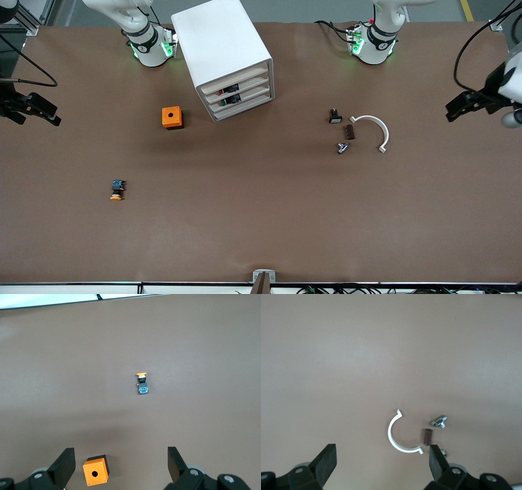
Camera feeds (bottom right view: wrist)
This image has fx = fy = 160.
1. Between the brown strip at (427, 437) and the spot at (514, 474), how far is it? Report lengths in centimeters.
38.6 centimeters
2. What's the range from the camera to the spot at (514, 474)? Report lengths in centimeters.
62.7 centimeters
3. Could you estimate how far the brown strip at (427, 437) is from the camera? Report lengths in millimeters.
615 millimeters
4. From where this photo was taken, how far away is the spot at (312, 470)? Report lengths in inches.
4.5 inches
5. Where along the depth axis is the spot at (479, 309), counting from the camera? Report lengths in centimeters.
56.4 centimeters
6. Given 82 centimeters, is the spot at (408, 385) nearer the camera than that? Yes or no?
yes
